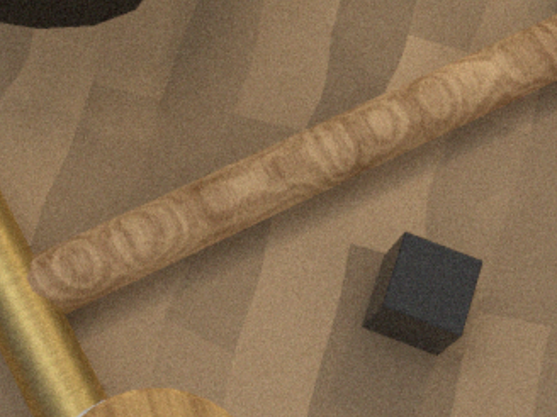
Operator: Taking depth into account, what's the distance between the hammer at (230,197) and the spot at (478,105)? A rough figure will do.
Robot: 11 cm.
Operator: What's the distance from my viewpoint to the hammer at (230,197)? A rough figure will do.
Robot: 53 cm.
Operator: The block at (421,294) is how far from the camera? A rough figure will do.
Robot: 53 cm.
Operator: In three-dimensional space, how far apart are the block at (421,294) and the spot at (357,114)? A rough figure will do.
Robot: 8 cm.
